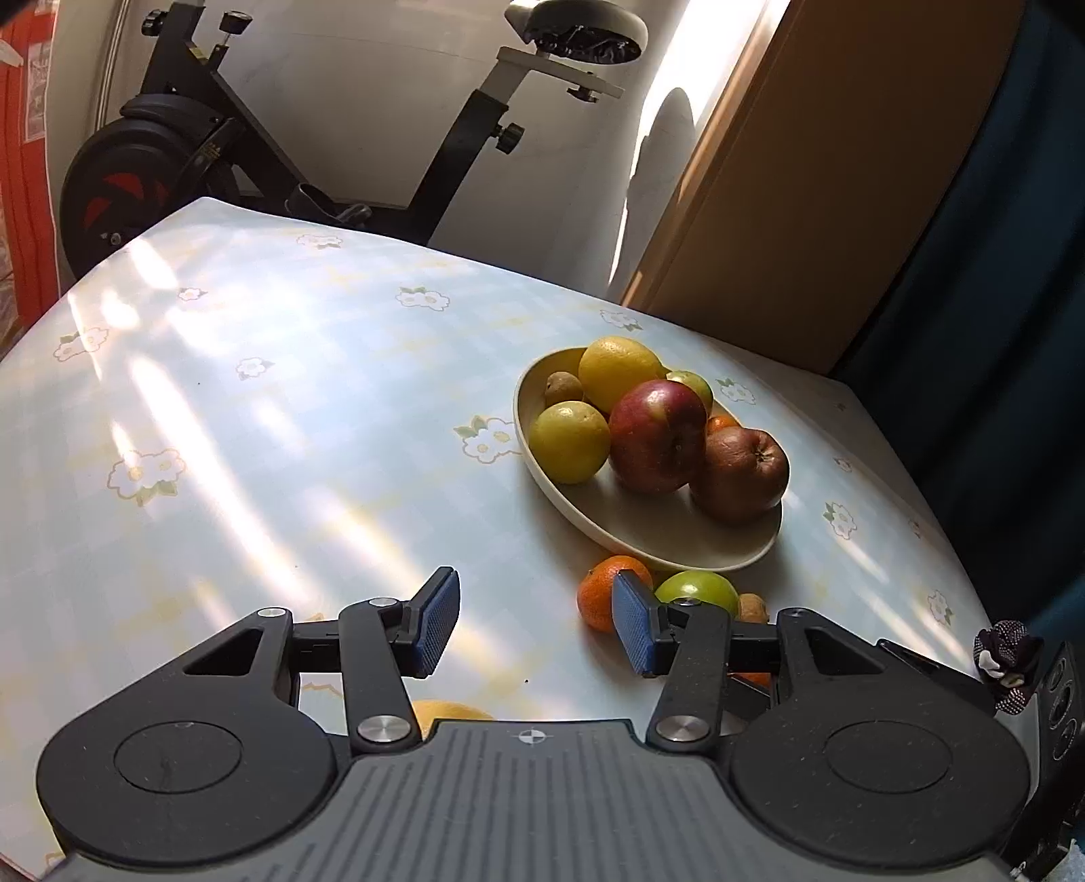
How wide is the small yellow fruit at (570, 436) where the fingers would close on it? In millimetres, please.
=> Around 44 mm
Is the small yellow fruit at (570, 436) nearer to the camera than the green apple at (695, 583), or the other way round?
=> The green apple
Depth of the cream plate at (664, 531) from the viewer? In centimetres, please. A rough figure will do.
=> Around 30 cm
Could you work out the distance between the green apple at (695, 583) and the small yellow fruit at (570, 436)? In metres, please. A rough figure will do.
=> Around 0.10 m
